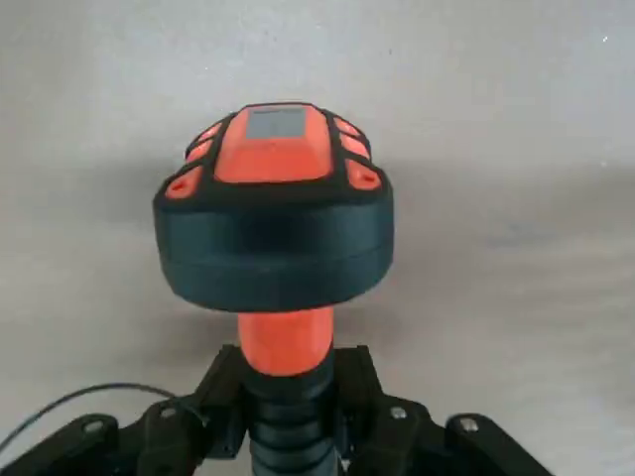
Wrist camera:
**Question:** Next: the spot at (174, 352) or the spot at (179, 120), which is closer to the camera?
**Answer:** The spot at (179, 120)

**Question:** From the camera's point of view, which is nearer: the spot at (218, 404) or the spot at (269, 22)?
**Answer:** The spot at (218, 404)

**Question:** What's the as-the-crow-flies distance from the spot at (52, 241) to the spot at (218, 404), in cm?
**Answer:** Approximately 14.0 centimetres

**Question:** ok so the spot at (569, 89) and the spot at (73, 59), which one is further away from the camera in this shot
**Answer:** The spot at (569, 89)

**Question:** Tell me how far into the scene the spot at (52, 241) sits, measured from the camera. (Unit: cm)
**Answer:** Approximately 18.9 centimetres

